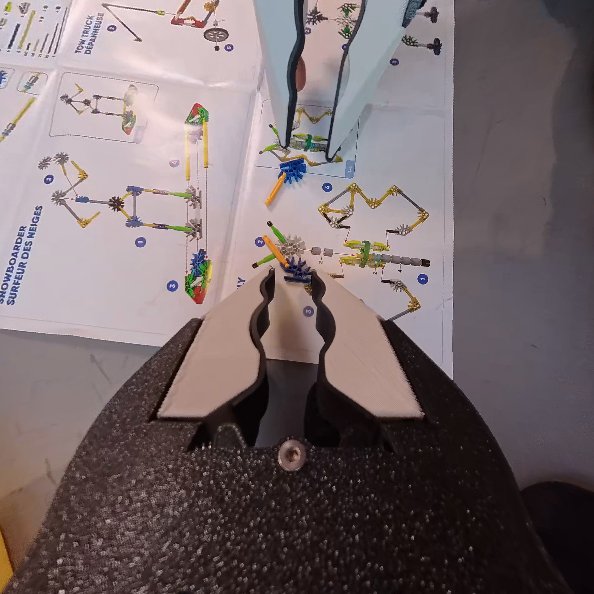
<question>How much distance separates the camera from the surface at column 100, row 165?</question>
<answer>16.9cm.</answer>
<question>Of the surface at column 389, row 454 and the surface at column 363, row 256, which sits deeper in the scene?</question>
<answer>The surface at column 363, row 256.</answer>
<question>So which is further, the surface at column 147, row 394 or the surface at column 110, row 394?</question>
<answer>The surface at column 110, row 394.</answer>
